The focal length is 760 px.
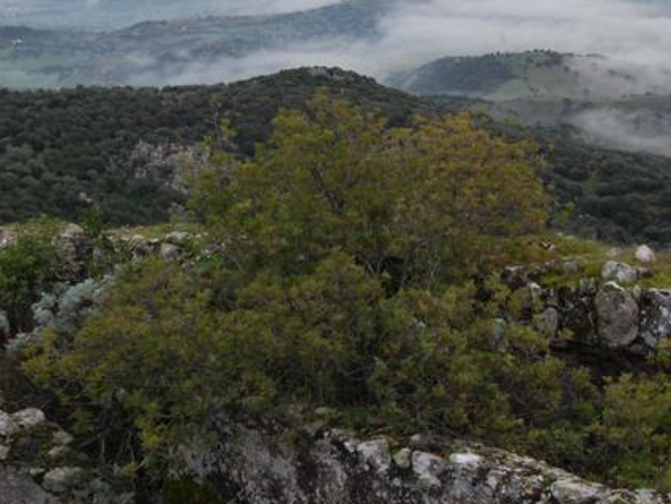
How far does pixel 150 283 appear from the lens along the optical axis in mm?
8998

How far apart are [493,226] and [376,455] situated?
14.4 feet

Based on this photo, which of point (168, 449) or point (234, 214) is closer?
point (168, 449)

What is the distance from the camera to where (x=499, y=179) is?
1018 centimetres

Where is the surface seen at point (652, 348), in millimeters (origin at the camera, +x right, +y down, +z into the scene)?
(4166, 1271, 9950)

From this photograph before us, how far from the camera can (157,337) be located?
307 inches

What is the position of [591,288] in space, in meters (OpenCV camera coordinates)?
(3.56, 0.51, 10.58)

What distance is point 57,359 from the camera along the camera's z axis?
28.4ft

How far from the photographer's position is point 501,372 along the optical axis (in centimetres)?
808

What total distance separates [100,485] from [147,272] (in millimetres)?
2574

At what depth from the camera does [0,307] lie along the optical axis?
39.5 feet

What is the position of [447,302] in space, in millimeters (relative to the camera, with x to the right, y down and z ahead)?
(1191, 543, 8060)

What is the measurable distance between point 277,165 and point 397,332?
3298 millimetres

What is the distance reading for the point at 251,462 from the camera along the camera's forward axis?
26.2 ft

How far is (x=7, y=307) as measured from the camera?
1203 cm

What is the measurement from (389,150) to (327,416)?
13.9 feet

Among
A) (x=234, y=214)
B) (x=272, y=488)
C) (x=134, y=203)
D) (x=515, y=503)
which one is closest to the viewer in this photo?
(x=515, y=503)

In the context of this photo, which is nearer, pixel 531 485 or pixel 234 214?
pixel 531 485

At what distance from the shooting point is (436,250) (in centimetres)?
980

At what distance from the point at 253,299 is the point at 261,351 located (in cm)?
88

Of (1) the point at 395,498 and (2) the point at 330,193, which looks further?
(2) the point at 330,193

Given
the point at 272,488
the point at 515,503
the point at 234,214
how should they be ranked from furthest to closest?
the point at 234,214 > the point at 272,488 > the point at 515,503

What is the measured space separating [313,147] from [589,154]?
214ft
